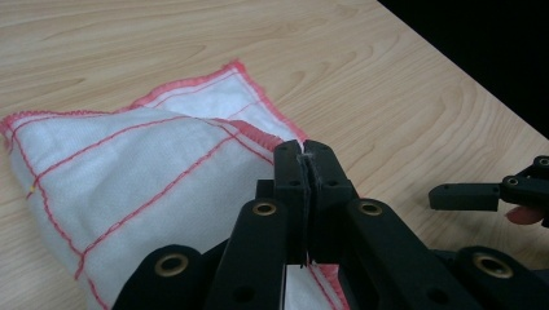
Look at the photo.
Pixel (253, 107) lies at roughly 21.8 centimeters from the camera.
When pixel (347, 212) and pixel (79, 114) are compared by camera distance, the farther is pixel (79, 114).
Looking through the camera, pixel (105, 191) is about 14.1 centimeters away.
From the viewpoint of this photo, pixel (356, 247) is 6.4 centimeters away.
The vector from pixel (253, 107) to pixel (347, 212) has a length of 15.9 centimeters.
